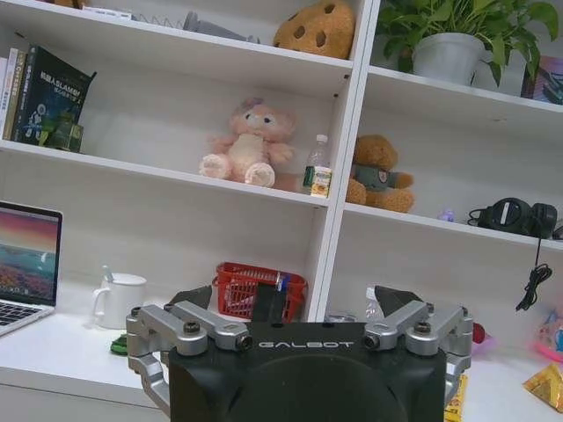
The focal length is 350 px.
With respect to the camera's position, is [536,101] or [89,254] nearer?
[536,101]

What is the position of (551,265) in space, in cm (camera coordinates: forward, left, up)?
(109.8, -87.6, -16.7)

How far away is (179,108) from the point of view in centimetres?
106.3

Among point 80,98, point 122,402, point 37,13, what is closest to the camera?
point 122,402

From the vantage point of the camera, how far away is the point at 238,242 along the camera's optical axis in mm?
1069

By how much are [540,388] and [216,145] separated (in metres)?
0.949

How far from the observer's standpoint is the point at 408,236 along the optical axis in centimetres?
108.7

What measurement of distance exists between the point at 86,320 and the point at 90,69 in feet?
2.558

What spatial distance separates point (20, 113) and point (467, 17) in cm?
115.8

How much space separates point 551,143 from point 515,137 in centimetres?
11.6

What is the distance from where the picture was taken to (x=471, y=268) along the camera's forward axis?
1.093 m

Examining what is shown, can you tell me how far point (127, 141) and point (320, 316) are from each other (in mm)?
771

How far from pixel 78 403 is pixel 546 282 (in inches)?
51.28

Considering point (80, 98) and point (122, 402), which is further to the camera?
point (80, 98)

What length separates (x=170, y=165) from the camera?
1.061m

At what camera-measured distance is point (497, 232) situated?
85.5cm

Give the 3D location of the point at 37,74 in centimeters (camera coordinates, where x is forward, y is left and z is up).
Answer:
(88.3, 62.6, 36.2)

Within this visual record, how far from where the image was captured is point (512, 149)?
3.611ft

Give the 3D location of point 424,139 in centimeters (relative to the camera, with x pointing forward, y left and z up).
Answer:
(109.1, -46.4, 23.6)

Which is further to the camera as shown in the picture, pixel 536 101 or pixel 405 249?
pixel 405 249

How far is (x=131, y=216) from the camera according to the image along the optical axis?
105.8 centimetres

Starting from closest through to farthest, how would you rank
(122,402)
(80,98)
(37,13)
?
(122,402) < (37,13) < (80,98)

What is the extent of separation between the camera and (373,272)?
1.084m
